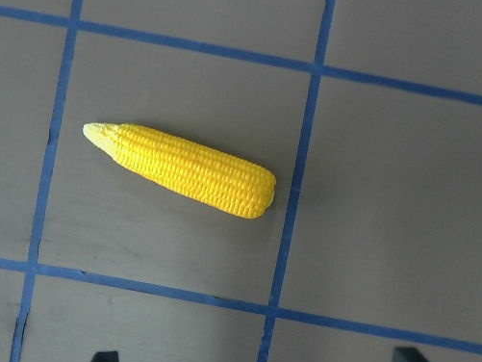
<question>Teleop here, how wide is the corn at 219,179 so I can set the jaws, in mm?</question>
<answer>46 millimetres</answer>
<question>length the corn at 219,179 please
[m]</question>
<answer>0.182 metres</answer>
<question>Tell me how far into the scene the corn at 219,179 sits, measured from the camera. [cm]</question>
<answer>38.8 centimetres</answer>
